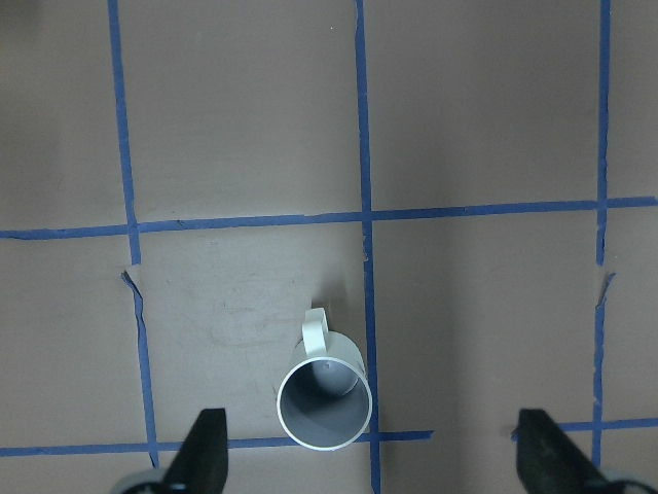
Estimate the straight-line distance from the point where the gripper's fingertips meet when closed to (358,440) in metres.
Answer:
0.385

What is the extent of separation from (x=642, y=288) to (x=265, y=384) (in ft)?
1.333

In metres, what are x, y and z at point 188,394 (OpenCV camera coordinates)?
(-0.152, 0.155, 0.508)

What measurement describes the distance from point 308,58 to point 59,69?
0.247 metres

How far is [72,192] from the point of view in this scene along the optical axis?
48.4 centimetres

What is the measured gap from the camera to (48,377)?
19.92 inches

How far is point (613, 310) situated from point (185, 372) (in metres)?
0.454

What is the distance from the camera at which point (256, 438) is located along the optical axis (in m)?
0.515

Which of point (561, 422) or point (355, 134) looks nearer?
point (355, 134)

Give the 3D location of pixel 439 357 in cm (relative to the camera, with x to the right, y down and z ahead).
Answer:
(11.4, 11.5, 50.4)

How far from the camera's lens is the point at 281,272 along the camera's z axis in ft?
1.619

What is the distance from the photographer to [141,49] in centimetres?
46.8

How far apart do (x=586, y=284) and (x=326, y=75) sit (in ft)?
1.120

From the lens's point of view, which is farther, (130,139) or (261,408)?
(261,408)

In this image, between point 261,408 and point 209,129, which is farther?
point 261,408

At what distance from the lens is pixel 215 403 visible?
0.510 metres

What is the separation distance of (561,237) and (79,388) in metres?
0.530

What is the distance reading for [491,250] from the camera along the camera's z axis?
49.0 cm

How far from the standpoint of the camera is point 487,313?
49.8 centimetres

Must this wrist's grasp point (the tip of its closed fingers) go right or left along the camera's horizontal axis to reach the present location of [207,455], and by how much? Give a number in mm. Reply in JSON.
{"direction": "left", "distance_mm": 45}

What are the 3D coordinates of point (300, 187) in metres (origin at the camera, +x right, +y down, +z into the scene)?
(-0.031, -0.062, 0.484)

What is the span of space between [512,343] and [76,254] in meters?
0.463

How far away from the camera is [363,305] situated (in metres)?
0.498

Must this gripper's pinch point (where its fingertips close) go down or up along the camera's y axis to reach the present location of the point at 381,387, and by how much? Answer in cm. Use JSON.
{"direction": "down", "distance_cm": 9.0}

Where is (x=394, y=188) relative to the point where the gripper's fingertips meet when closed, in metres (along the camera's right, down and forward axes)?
(0.051, -0.118, 0.323)
